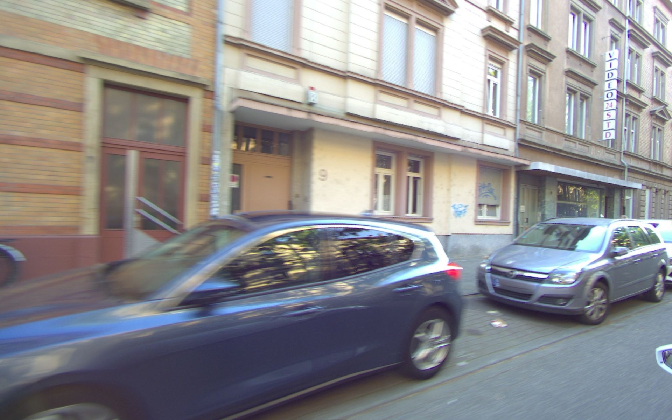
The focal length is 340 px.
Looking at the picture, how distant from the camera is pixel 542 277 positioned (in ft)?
16.1

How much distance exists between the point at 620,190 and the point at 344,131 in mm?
17504

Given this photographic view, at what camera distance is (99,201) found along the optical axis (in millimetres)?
6302

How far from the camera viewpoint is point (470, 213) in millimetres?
11833

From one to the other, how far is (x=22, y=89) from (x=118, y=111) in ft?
4.33

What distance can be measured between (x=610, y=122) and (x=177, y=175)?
21.2 metres

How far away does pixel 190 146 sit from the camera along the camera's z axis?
693 cm

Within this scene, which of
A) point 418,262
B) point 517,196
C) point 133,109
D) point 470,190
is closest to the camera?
point 418,262

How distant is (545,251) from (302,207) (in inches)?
214

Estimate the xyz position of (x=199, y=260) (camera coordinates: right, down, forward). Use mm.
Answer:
(-1426, 473, 3538)

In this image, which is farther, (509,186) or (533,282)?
(509,186)

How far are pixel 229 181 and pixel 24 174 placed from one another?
3596 millimetres

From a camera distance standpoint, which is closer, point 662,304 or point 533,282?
point 533,282

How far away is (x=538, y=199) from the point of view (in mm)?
14473

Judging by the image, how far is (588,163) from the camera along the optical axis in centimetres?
1666

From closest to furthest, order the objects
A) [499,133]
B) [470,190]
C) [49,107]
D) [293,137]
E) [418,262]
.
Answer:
[418,262] < [49,107] < [293,137] < [470,190] < [499,133]

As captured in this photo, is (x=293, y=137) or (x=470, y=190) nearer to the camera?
(x=293, y=137)

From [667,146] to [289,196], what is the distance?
90.9 ft

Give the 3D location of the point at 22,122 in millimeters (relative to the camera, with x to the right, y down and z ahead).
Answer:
(-5119, -1396, 5576)

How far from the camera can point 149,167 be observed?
675cm

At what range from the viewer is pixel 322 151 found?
872 cm

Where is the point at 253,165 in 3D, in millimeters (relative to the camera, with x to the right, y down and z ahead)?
(-2076, -1099, 8445)

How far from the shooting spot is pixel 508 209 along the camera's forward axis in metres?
13.1
